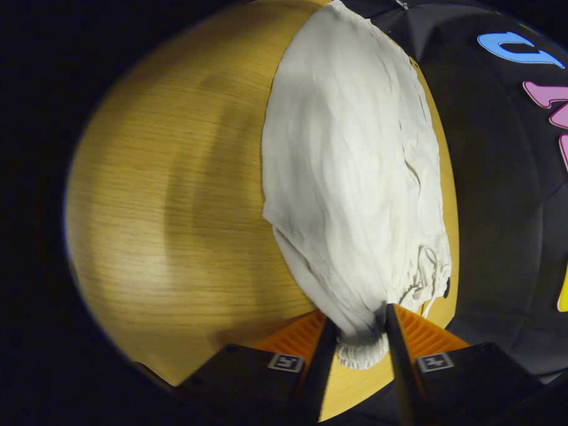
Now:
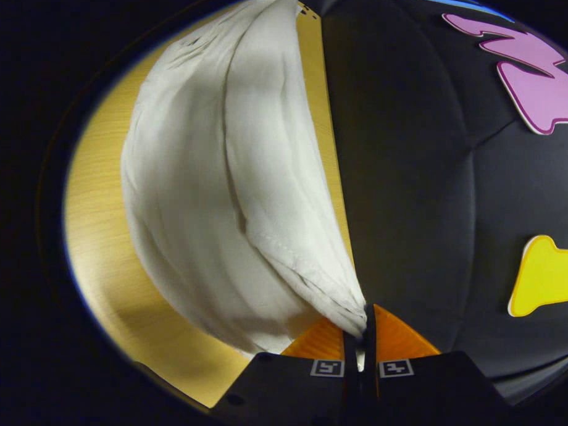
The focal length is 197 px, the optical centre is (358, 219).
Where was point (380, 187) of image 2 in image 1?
[485, 222]
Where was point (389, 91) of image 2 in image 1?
[494, 155]
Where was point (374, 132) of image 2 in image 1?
[484, 183]
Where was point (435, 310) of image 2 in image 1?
[509, 313]
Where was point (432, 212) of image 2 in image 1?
[517, 239]
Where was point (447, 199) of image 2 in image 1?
[527, 231]
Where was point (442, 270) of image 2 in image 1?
[519, 280]
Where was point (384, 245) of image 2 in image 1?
[483, 262]
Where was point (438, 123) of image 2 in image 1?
[524, 181]
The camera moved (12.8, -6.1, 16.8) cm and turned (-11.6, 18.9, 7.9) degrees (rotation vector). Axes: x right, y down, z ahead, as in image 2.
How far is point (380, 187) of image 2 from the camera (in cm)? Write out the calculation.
In image 1: (485, 222)
Lens distortion: too large to triangulate
Depth by eye ≈ 34.5 cm
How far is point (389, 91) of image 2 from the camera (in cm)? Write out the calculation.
In image 1: (494, 155)
Lens distortion: too large to triangulate
Depth by eye ≈ 28.0 cm
